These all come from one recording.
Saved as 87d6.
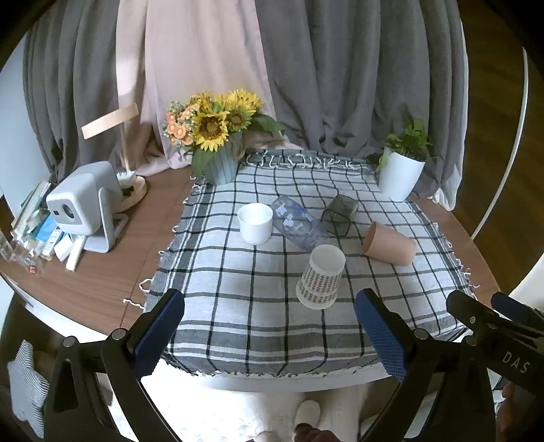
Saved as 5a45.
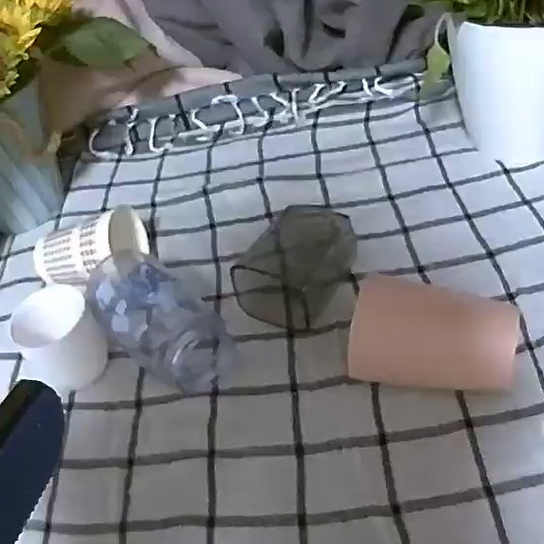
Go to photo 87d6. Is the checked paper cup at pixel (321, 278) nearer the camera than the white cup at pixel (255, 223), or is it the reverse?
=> The checked paper cup is nearer the lens.
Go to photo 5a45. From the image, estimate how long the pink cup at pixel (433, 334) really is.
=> Around 10.7 centimeters long.
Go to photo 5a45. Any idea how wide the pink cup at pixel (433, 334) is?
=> Probably around 6.7 centimeters.
